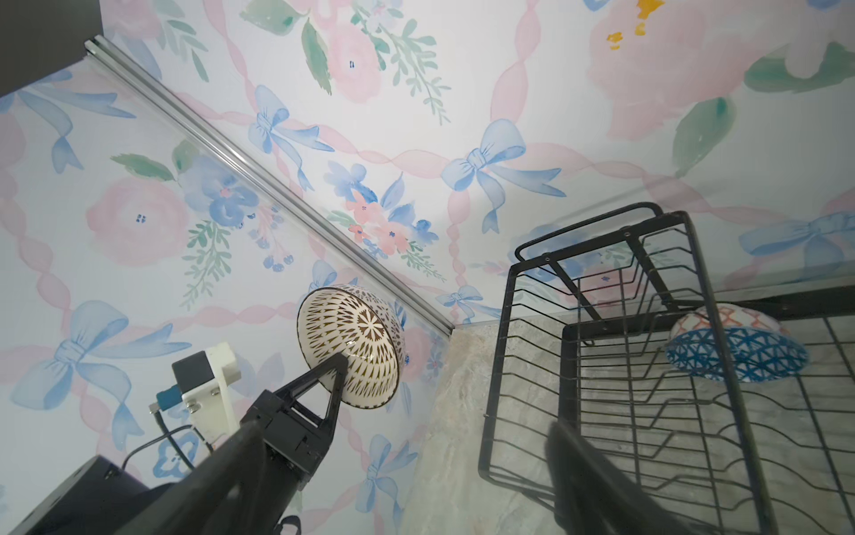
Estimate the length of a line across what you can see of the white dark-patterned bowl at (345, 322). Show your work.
Physical span ~ 12.1 cm
Edge pixels: (308, 294), (397, 385)
Span in the image = sqrt((397 - 308)**2 + (385 - 294)**2) = 127 px
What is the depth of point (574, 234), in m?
0.494
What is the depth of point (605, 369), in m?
0.509
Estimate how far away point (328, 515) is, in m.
0.603
